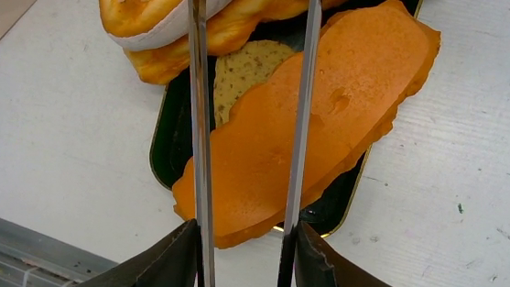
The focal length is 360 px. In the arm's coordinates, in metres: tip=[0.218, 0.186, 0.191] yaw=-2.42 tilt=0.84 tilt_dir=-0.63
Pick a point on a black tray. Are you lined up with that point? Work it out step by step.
Black tray: pixel (325, 215)
Going straight down, the gripper lands at: (291, 202)
Error right in the picture ≈ 0.021 m
Error up in the picture ≈ -0.016 m
Picture right, in the arm's axes = (cos(yaw), sin(yaw)) = (cos(-2.42), sin(-2.42)) = (-0.751, -0.661)
Picture up, in the arm's axes = (-sin(yaw), cos(yaw)) = (0.661, -0.751)
Move = error right × picture right + error up × picture up = 0.021 × (-0.751, -0.661) + (-0.016) × (0.661, -0.751) = (-0.026, -0.002) m
Target = tip + move = (0.218, 0.186) + (-0.026, -0.002) = (0.192, 0.184) m
Length of the move = √((-0.026)² + (-0.002)²) = 0.026 m
Lined up (within 0.02 m)? 0.026 ≥ 0.02, so no
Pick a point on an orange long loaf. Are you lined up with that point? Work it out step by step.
Orange long loaf: pixel (377, 52)
Going straight down, the gripper lands at: (291, 202)
Error right in the picture ≈ 0.058 m
Error up in the picture ≈ 0.102 m
Picture right, in the arm's axes = (cos(yaw), sin(yaw)) = (cos(-2.42), sin(-2.42)) = (-0.751, -0.661)
Picture up, in the arm's axes = (-sin(yaw), cos(yaw)) = (0.661, -0.751)
Move = error right × picture right + error up × picture up = 0.058 × (-0.751, -0.661) + 0.102 × (0.661, -0.751) = (0.024, -0.115) m
Target = tip + move = (0.218, 0.186) + (0.024, -0.115) = (0.242, 0.071) m
Length of the move = √(0.024² + (-0.115)²) = 0.117 m
Lined up (within 0.02 m)? 0.117 ≥ 0.02, so no
